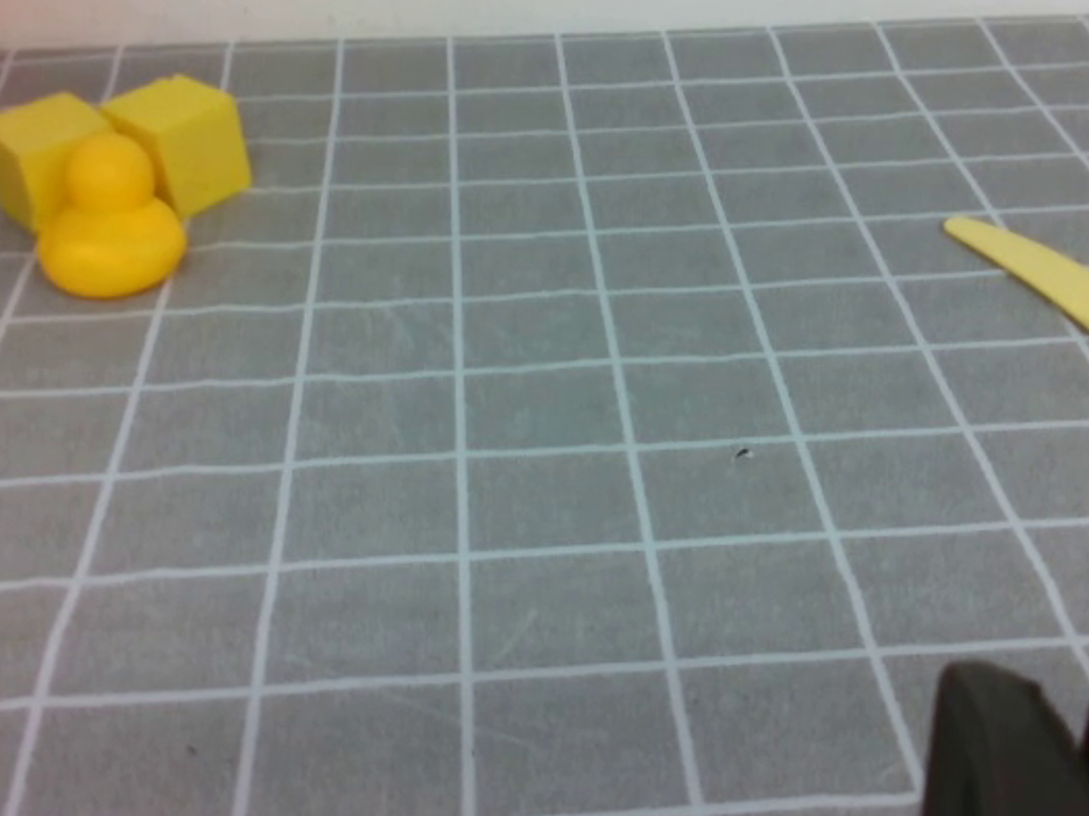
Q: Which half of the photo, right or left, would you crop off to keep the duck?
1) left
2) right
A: 2
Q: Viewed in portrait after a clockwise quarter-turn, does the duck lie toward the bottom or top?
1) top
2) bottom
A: 1
